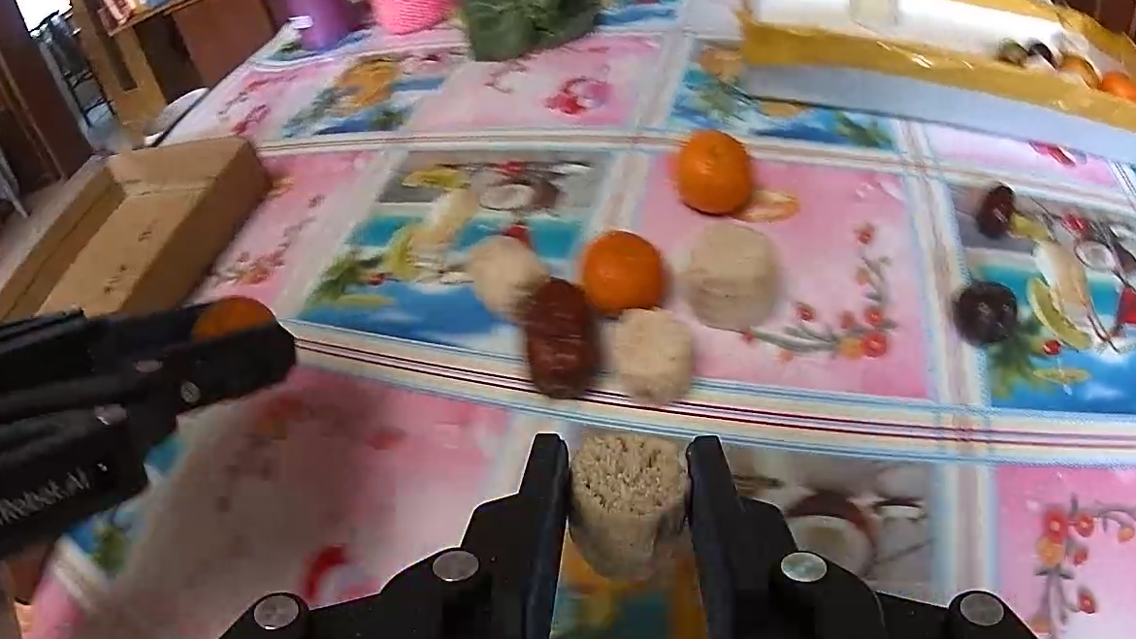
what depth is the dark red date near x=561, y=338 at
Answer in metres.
Its depth is about 0.194 metres.

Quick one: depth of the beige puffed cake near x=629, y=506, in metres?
It's about 0.106 metres away.

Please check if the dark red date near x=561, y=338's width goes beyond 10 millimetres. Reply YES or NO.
YES

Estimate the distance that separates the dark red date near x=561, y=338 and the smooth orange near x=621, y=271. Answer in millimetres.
It comes to 33 millimetres.

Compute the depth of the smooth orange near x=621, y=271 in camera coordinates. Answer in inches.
Close to 8.2 inches.

